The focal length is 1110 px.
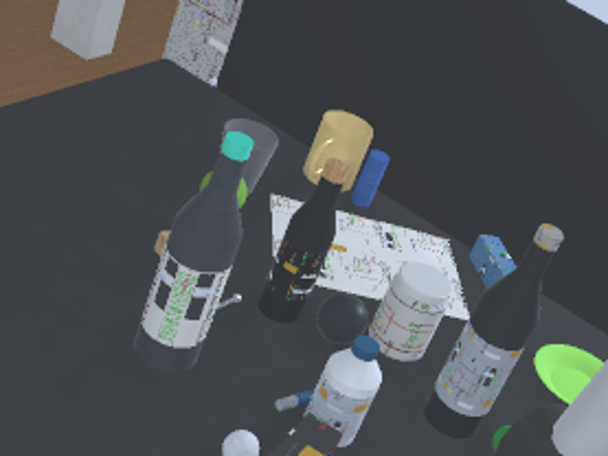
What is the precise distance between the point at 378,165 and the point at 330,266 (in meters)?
0.212

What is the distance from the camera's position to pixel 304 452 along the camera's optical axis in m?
1.211

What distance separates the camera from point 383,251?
167.9 cm

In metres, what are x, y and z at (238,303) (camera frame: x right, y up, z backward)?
(-0.083, -0.099, -1.458)

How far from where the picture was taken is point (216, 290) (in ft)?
4.124

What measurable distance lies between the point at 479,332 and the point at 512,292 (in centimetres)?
6.5

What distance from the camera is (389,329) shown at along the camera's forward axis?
144.2 centimetres

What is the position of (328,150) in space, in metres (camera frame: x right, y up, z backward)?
(0.039, 0.121, -1.744)

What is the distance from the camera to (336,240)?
5.451 feet

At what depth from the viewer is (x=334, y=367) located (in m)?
1.252

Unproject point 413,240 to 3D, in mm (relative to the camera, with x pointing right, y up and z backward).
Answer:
(173, -19, -1735)

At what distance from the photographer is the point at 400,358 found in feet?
4.778

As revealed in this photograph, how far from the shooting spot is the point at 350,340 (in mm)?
1428

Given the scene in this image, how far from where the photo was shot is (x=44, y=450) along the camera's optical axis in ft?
3.796
